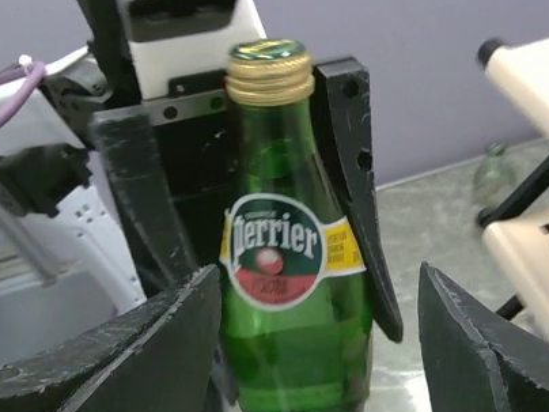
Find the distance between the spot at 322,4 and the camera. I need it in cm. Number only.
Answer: 78.3
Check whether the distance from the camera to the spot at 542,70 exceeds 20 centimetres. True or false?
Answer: True.
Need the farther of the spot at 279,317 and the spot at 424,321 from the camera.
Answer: spot at 279,317
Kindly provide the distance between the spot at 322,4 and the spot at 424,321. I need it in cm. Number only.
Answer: 72.9
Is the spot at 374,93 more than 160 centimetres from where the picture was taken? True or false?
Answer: False.
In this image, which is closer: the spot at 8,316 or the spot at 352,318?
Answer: spot at 352,318
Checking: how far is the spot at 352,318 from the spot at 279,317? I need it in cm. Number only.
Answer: 3.1
